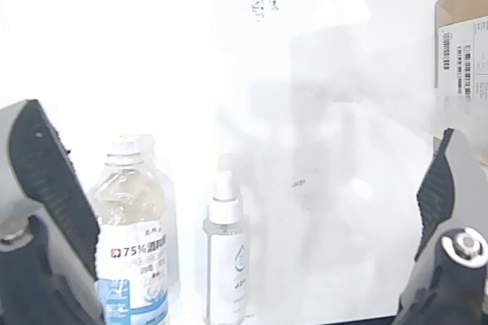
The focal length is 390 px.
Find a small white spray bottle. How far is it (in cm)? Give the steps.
Position in the image: (225, 250)
Edges: (207, 244), (248, 242)
Size in pixels = √((248 − 207)² + (244 − 242)²) = 41 px
Physical size ≈ 3.6 cm
Distance from the camera = focal length × physical size ÷ size in pixels = 390 × 3.6 ÷ 41 = 34.2 cm
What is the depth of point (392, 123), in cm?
36.8
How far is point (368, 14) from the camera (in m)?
0.355
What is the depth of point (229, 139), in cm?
35.8
